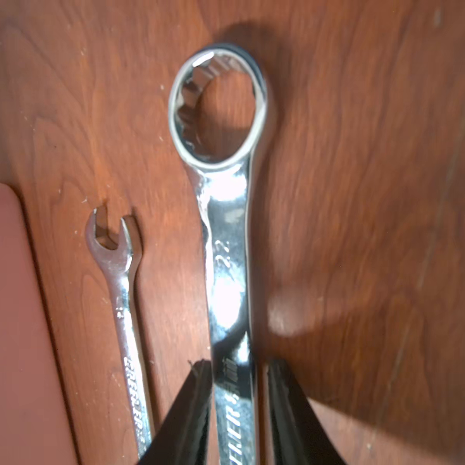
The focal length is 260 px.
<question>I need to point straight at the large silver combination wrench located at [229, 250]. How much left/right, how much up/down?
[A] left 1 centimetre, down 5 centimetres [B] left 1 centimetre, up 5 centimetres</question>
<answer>B</answer>
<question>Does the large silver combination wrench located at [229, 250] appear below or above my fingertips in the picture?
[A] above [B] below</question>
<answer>A</answer>
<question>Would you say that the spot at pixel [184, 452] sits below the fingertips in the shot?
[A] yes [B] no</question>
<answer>A</answer>
